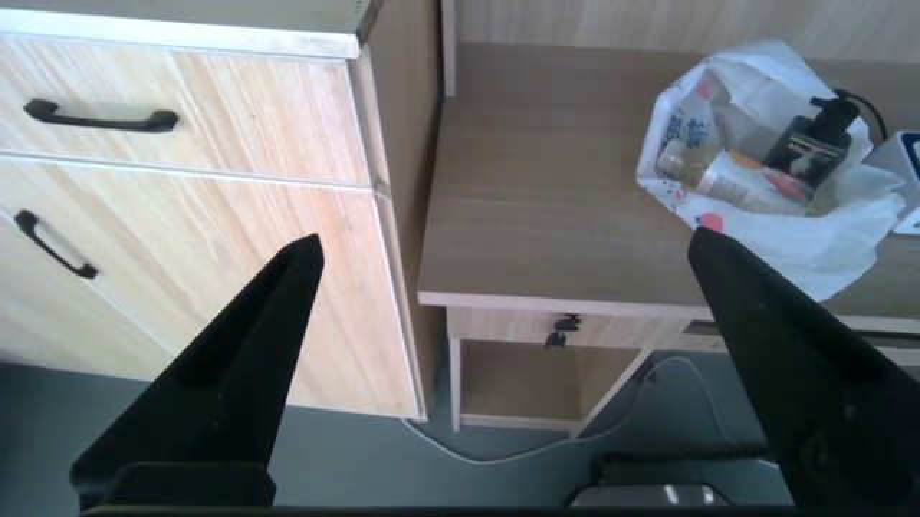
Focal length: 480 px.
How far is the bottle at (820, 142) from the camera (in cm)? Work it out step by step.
Physical size ≈ 6.5 cm
Edge pixels: (792, 121), (842, 159)
Apparent size = √((842 - 792)² + (159 - 121)²) = 63 px
Distance = focal length × physical size / apparent size = 480 × 6.5 / 63 = 49.5 cm
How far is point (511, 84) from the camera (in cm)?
71.0
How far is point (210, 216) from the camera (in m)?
0.51
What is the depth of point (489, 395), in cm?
105.7
